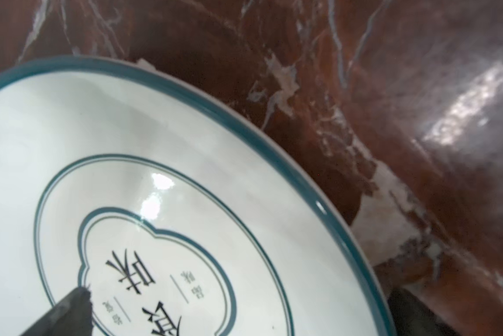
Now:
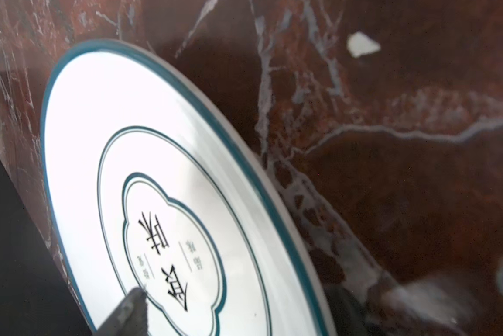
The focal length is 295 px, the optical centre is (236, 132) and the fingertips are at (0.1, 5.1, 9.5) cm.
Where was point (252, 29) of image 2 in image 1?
[70, 55]
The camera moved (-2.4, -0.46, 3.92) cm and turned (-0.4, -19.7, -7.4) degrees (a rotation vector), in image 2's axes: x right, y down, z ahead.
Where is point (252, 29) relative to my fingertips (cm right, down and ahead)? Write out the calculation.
Match in image 1: (70, 55)
Lens distortion: small
Corrected for the turn = (70, 55) rotated by (0.4, 19.7, 7.4) degrees = (195, 49)
Shift in x = 195 - 252 = -57 px
Pixels from centre = 195 - 236 = -41 px
Depth = (focal length · move right - pixels from centre · move ahead) / shift = (295 · (-2.4) - (-41) · 3.92) / (-57) = (-708 - (-160.72)) / (-57) = -547.28 / (-57) = 9.6 cm
Right of the camera ≈ 0.5 cm
Down from the camera ≈ -3.1 cm
Offset = (right, down, depth) - fingertips = (0.5, -3.1, 9.6) - (0.1, 5.1, 9.5) = (0.4, -8.2, 0.1) cm
Between the fingers? no
